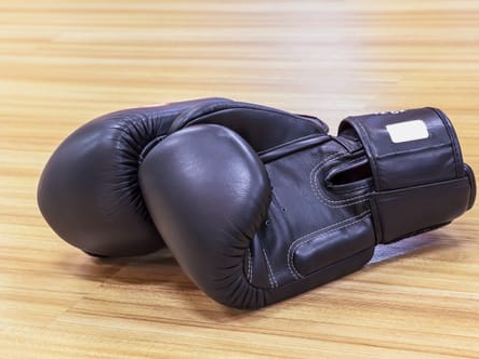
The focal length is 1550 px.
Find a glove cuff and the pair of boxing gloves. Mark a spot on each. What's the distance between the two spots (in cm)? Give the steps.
Glove cuff: pixel (412, 170), depth ≈ 122.3 cm
Pair of boxing gloves: pixel (255, 193), depth ≈ 116.5 cm
Offset in the image plane ≈ 12.7 cm
Depth offset = 122.3 - 116.5 = 5.8 cm
Straight-line distance = √(offset in the image plane² + depth offset²) = √(12.7² + 5.8²) = 14.0 cm
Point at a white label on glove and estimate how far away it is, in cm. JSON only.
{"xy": [408, 131], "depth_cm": 124.1}
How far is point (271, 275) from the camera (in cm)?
118.9
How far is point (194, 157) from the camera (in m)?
1.183
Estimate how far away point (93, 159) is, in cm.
121.2
